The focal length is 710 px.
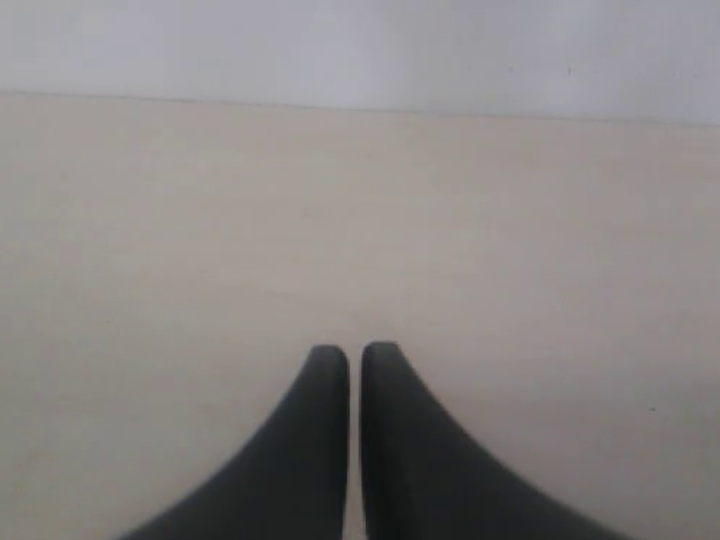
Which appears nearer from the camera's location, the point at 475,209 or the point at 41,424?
the point at 41,424

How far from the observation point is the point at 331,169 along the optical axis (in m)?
0.487

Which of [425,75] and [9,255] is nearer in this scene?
[9,255]

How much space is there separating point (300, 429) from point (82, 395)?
0.819 ft

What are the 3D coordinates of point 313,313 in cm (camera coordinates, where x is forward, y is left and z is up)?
(35.7, 2.4, -2.2)

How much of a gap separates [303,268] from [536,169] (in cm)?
20.3

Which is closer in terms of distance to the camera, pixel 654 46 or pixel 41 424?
pixel 41 424

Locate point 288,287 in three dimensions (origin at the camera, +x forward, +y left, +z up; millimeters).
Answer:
(373, 37, -9)

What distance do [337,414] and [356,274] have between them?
0.957 feet

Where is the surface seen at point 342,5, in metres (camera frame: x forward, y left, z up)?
(0.526, 0.014, 0.200)

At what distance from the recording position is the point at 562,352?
1.111 ft

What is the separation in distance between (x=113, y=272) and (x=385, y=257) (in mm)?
147

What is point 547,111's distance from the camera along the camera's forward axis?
22.50 inches

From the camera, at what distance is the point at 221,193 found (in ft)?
1.488

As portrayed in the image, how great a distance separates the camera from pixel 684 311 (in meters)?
0.368

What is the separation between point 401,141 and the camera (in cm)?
52.9

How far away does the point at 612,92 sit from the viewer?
560 millimetres

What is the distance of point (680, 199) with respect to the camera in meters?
0.468

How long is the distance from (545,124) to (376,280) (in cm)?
26.0

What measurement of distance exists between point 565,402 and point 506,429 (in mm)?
33

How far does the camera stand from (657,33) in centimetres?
53.1
